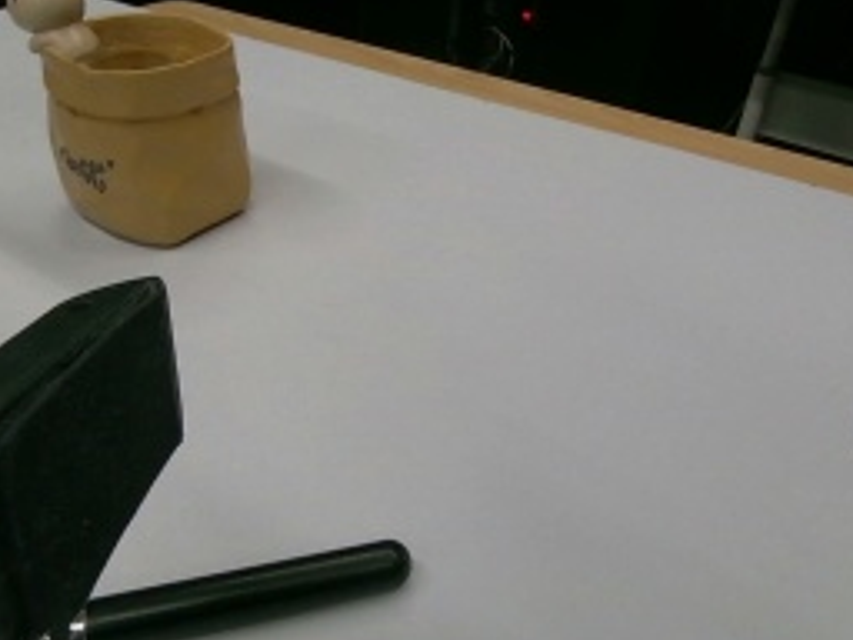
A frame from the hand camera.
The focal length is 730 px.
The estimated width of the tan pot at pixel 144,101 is 0.077 metres.
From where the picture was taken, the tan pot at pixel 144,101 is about 0.268 metres away.
